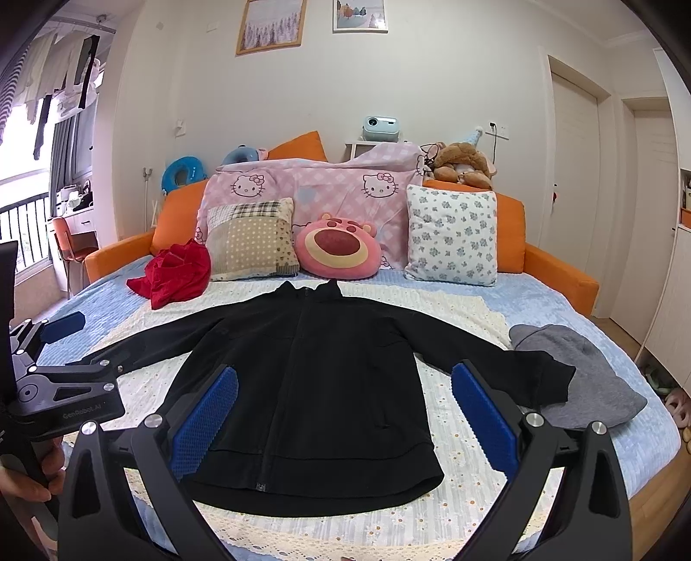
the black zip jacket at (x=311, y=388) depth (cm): 43.7
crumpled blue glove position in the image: no crumpled blue glove visible
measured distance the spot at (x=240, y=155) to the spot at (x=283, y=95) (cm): 44.5
